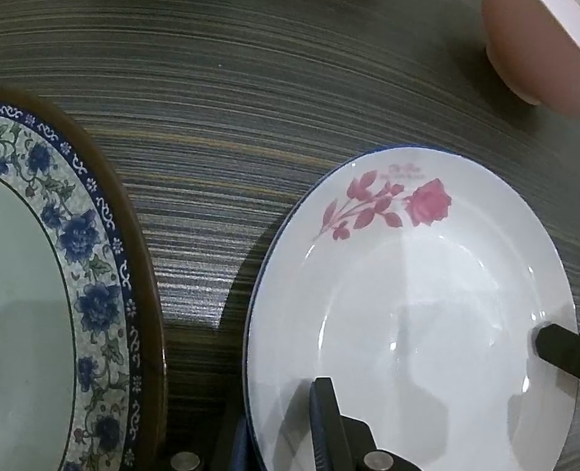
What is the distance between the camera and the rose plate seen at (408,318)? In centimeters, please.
14.1

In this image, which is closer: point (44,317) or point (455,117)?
point (44,317)

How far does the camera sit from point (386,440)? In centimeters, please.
12.6

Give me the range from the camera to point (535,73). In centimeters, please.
19.1

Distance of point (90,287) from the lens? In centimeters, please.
10.3

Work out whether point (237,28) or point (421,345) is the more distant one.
point (237,28)

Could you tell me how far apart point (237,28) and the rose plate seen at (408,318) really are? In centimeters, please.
16.2

